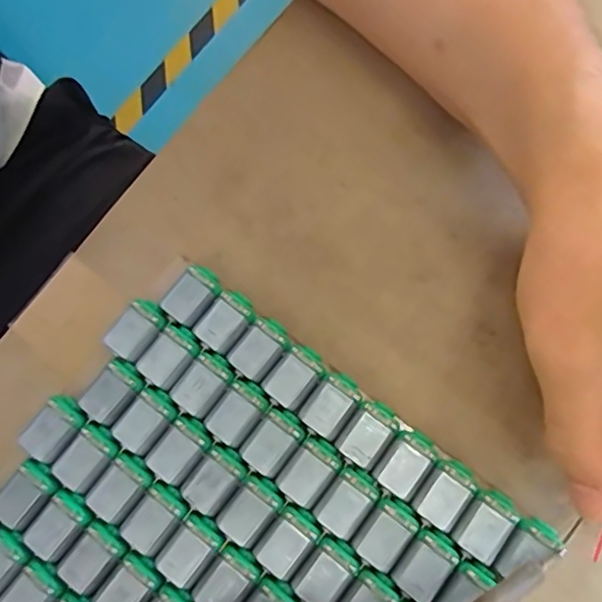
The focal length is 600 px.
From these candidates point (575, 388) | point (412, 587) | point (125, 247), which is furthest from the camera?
point (125, 247)

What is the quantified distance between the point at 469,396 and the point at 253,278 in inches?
4.36

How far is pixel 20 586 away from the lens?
236 millimetres

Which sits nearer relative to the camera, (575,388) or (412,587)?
(575,388)

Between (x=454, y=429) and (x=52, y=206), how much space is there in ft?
1.16

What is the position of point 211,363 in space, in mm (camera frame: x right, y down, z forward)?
(-38, 27, 253)

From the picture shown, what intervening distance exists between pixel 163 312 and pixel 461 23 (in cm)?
17.0

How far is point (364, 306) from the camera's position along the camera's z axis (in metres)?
0.27

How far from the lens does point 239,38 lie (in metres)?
1.20

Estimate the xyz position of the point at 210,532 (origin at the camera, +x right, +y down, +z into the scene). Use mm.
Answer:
(-36, 93, 238)

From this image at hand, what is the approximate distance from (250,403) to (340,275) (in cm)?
7.3

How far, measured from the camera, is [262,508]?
24.0 centimetres

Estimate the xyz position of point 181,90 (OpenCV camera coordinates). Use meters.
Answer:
(-0.232, -0.408, 1.166)

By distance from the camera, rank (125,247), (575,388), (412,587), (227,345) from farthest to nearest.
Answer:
(125,247) → (227,345) → (412,587) → (575,388)

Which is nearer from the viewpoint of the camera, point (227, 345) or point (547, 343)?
point (547, 343)

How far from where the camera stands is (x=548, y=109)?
0.714 ft

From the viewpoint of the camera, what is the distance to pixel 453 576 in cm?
23.2

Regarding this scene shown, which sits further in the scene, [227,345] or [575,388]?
[227,345]

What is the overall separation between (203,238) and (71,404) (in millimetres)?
96

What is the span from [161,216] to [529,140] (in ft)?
0.55

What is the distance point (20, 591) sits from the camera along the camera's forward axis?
0.773 ft

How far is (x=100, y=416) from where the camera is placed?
25.0 cm

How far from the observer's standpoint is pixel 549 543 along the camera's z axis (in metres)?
0.23
